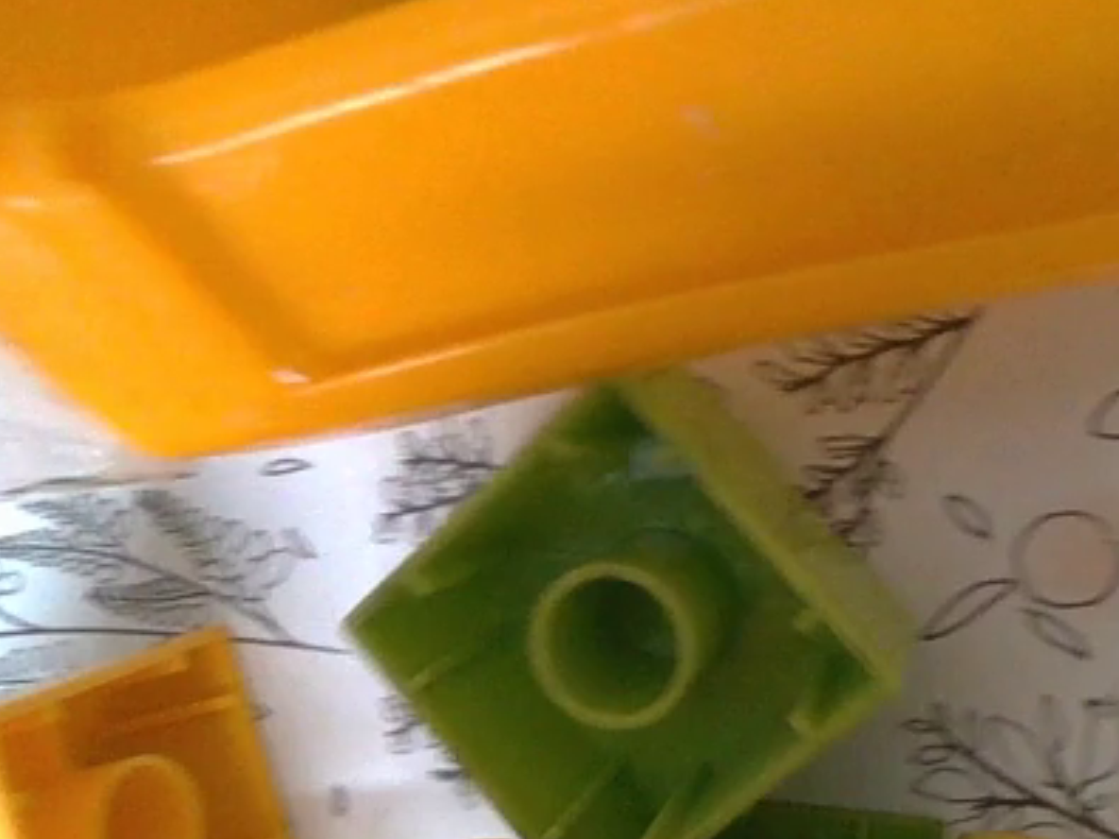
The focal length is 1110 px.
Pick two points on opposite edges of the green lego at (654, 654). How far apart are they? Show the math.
Actual span ~ 3.1 cm
Edge pixels: (505, 473), (766, 791)
Span in pixels = sqrt((766 - 505)**2 + (791 - 473)**2) = 411 px
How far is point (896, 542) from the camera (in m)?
0.101
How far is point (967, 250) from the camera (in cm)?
6.3
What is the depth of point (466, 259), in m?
0.064
